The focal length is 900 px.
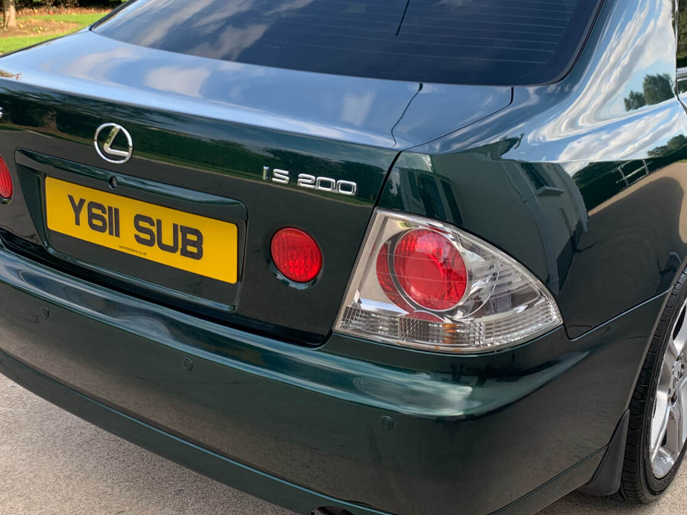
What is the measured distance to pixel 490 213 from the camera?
63.2 inches

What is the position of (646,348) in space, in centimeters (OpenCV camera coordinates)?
(69, 21, 204)

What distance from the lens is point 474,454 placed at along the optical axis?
1.65 metres

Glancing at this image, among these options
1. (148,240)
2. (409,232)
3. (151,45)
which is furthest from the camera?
(151,45)

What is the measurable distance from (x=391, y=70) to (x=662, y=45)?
717mm

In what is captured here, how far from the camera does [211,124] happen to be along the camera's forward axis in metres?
1.79

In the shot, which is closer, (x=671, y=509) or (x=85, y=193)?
(x=85, y=193)

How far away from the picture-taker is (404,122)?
1.72 meters

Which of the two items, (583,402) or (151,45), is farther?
(151,45)

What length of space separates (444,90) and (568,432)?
0.76m

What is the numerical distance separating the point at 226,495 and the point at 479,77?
1330mm

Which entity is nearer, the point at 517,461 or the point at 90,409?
the point at 517,461

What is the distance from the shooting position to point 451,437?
1622mm

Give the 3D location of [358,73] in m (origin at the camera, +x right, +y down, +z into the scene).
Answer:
(0.03, -0.41, 1.99)

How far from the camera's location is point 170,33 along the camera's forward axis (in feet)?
7.83

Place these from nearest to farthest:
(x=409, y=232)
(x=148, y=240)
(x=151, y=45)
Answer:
(x=409, y=232)
(x=148, y=240)
(x=151, y=45)

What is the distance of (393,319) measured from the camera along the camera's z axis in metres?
1.67

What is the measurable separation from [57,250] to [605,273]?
1.24 meters

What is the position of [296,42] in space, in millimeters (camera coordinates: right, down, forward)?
(-114, -521, 2179)

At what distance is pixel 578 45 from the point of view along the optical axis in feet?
6.53

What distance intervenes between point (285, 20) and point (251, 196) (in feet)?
2.42

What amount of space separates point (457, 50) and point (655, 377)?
92 cm

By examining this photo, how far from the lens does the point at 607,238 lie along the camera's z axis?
71.6 inches
